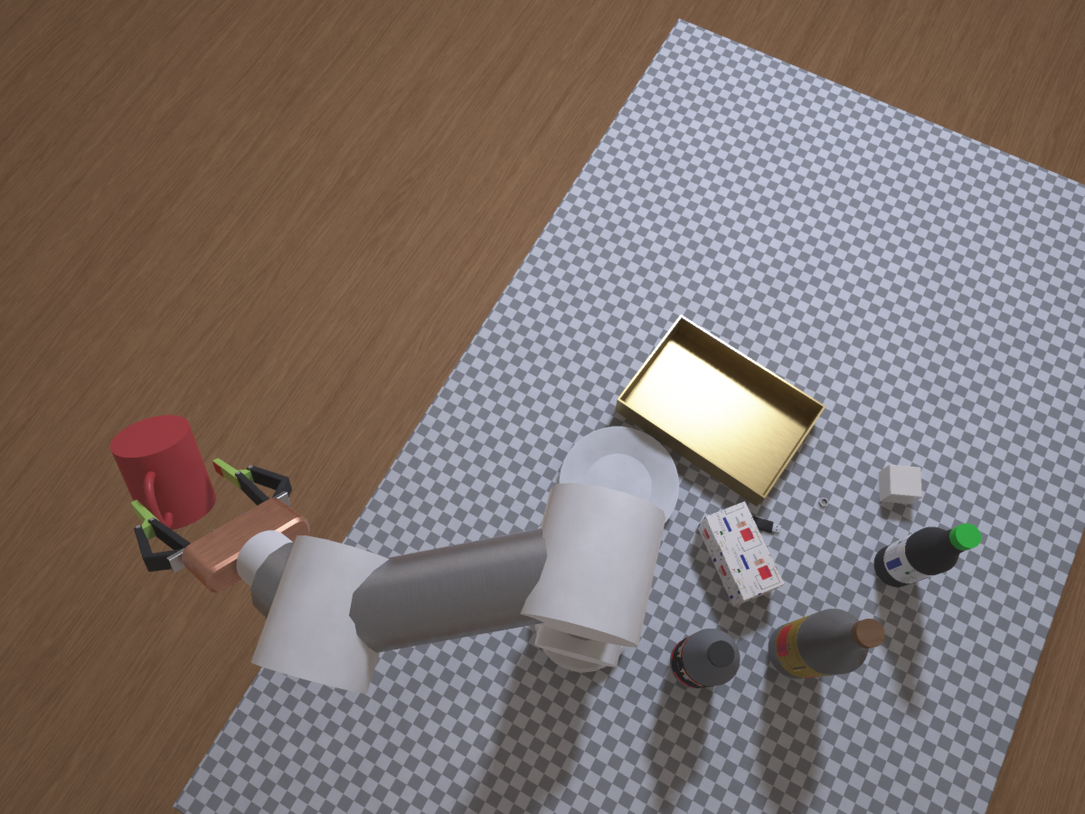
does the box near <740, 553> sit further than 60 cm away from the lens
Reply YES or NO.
YES
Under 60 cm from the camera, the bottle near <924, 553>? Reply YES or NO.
NO
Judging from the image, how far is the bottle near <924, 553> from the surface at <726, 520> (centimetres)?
About 25.4 cm.
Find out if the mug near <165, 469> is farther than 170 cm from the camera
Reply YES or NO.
NO
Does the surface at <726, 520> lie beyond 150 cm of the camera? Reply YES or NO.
NO
